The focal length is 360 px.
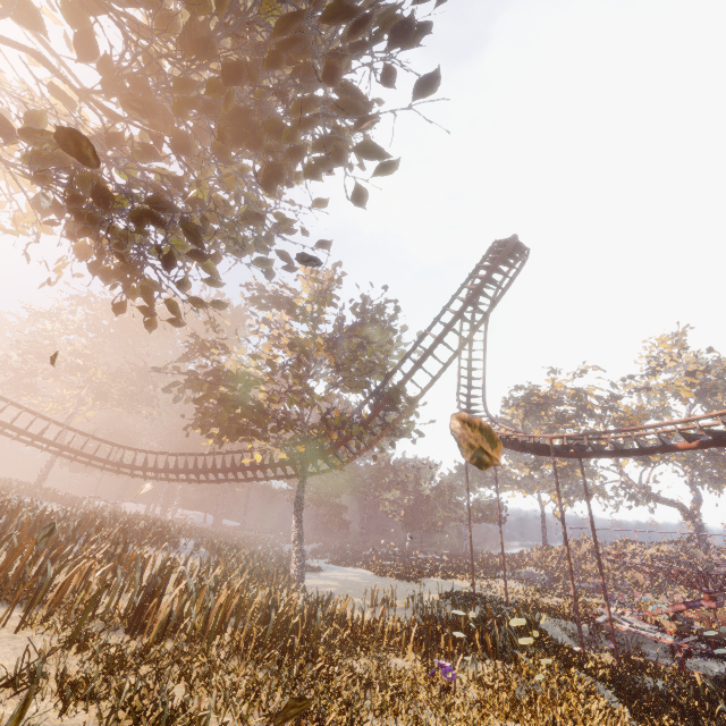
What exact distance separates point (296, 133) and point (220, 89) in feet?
3.35

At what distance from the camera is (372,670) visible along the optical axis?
9.79m

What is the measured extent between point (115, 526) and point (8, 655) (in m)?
14.3

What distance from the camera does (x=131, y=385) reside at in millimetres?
40500

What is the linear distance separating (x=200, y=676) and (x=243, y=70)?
8.48 m

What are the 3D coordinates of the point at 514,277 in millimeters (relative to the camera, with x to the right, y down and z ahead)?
(8702, -4922, 20859)

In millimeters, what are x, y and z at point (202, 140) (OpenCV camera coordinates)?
(-2840, -3943, 6422)

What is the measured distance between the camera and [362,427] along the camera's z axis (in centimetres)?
1978

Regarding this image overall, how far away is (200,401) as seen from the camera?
17.4 meters

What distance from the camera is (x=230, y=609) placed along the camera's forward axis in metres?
8.17

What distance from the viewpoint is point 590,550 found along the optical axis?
50.6 metres

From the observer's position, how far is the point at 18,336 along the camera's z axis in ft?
206

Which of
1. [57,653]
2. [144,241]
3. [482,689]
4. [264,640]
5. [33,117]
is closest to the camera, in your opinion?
[33,117]

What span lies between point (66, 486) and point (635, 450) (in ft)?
279

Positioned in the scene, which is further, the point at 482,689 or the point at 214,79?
the point at 482,689

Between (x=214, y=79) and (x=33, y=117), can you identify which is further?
(x=33, y=117)

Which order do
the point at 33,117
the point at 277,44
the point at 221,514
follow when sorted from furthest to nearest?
the point at 221,514, the point at 33,117, the point at 277,44

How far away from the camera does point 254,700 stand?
571 centimetres

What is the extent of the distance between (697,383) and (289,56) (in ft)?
248

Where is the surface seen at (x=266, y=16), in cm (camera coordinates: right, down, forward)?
(-123, -439, 460)

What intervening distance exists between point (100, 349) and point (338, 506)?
54808 millimetres

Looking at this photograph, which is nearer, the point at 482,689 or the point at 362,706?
the point at 362,706

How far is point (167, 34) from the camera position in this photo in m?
4.33
